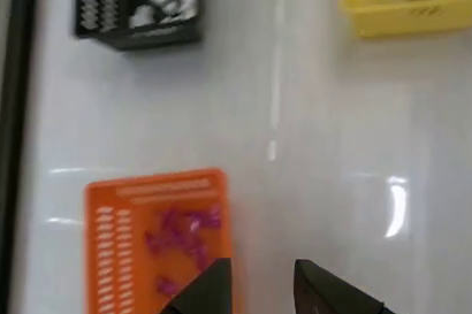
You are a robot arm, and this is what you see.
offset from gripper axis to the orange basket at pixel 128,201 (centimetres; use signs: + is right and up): -9.8, -4.6
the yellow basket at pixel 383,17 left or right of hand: right
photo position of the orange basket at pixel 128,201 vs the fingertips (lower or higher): higher
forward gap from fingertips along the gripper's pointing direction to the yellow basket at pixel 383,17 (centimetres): 19.9
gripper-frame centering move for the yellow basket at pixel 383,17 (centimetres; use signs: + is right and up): 9.9, 9.5
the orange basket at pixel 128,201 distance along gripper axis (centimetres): 20.6
